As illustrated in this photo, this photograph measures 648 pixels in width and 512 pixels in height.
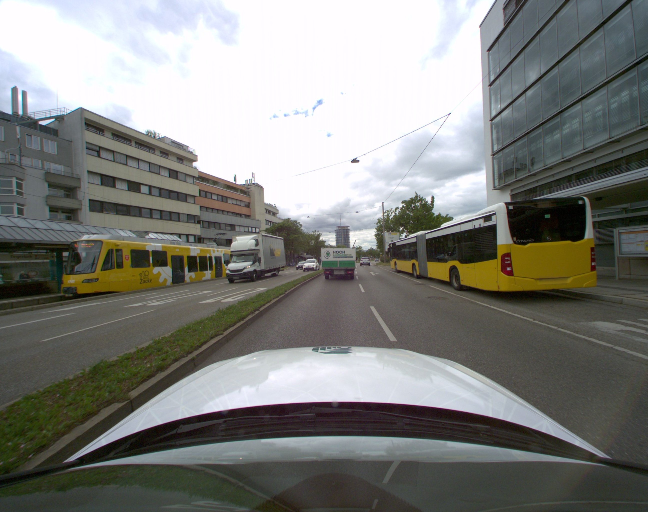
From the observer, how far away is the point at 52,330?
611 centimetres

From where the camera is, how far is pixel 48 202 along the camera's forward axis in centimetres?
2954

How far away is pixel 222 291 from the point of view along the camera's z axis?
1285 cm

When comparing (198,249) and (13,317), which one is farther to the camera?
(198,249)

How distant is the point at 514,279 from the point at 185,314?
968 cm

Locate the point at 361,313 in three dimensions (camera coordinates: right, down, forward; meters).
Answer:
(0.89, 1.55, 6.43)

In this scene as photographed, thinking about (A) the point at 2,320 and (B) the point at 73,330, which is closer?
(B) the point at 73,330

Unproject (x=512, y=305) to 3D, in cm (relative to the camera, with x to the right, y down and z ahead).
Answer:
(542, 147, 715)

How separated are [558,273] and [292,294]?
8.68 meters

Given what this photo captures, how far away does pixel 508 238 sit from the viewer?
7084 millimetres

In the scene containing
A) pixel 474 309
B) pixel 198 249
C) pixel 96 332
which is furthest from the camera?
pixel 198 249

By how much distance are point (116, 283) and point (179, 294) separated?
4983 mm

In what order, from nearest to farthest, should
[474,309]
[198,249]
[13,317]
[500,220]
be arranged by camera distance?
[474,309]
[500,220]
[13,317]
[198,249]

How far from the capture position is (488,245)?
7.87 m

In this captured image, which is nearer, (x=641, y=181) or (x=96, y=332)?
(x=96, y=332)

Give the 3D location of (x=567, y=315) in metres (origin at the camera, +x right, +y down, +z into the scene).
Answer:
(5.69, 1.44, 5.77)

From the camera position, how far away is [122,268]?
14632mm

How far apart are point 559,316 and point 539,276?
63.0 inches

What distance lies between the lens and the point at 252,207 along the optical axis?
238 feet

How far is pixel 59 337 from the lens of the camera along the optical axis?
535cm

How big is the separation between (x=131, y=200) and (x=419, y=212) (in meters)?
41.6

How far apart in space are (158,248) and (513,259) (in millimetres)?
20630

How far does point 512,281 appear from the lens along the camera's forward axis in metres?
7.10
